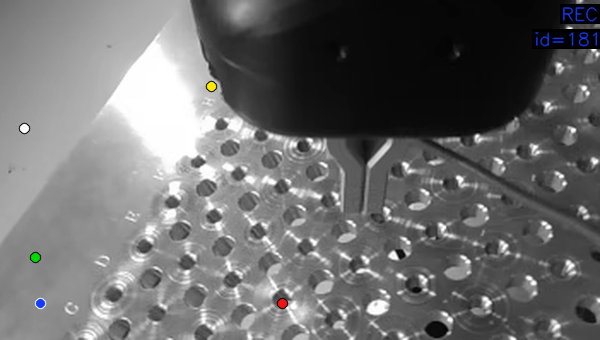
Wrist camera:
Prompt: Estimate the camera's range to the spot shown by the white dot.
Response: 0.258 m

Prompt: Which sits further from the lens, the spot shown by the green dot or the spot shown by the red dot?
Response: the spot shown by the green dot

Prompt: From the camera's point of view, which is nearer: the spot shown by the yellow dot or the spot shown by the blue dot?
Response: the spot shown by the blue dot

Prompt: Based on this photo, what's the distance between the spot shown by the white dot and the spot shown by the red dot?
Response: 0.164 m

